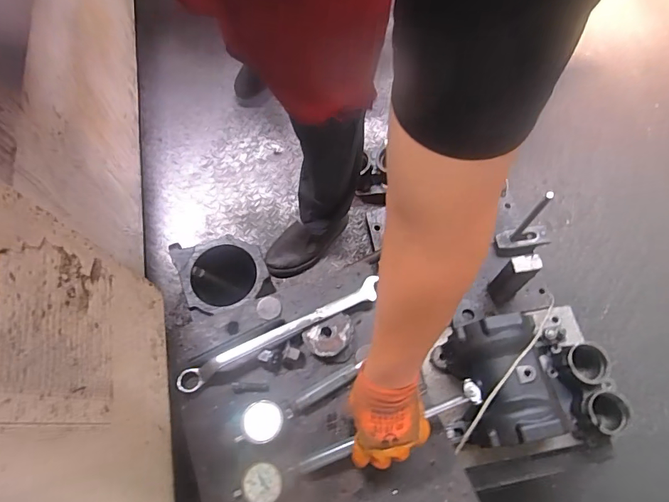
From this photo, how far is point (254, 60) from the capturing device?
63.0 centimetres

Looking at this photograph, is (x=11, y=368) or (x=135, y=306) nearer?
(x=11, y=368)

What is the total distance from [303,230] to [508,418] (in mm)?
634

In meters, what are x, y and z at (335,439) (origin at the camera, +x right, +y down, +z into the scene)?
(0.001, 0.265, 0.608)

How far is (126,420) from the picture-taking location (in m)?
0.478

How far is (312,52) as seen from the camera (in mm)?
613

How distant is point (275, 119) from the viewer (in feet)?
4.347

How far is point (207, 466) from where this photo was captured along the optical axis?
1.957 ft

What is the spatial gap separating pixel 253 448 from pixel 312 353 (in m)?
0.154

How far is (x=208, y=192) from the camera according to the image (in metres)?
1.236

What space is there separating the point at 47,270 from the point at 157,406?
0.245 metres

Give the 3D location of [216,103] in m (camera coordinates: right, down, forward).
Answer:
(-0.366, -0.458, 1.343)

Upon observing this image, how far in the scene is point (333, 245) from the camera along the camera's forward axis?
1.164m

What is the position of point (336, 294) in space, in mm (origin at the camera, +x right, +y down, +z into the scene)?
(3, 71, 706)

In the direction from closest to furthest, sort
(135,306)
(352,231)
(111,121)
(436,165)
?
1. (436,165)
2. (135,306)
3. (111,121)
4. (352,231)

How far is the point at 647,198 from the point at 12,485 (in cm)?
195.9

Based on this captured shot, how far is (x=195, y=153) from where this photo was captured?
1.275 meters

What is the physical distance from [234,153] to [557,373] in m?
1.024

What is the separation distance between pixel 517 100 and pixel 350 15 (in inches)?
15.38

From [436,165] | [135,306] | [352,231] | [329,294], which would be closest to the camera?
[436,165]

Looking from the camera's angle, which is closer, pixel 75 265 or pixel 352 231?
pixel 75 265

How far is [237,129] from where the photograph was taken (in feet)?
4.283

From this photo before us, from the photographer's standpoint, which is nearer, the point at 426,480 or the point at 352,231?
the point at 426,480
